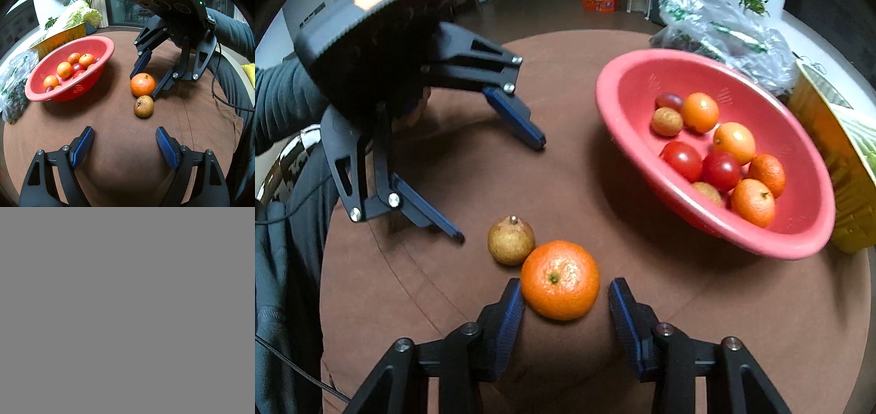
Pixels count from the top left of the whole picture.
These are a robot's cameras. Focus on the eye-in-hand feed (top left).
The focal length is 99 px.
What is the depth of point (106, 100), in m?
0.15
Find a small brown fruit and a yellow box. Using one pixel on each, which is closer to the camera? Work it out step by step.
Small brown fruit: pixel (143, 106), depth ≈ 11.9 cm
Yellow box: pixel (63, 38), depth ≈ 19.0 cm
Compare the depths: 11.9 < 19.0
Closer: small brown fruit
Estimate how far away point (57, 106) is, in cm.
15.5
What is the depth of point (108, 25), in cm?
204.8
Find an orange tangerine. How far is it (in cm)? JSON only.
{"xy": [143, 84], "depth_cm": 13.2}
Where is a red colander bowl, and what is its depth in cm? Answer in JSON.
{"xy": [99, 42], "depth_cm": 18.5}
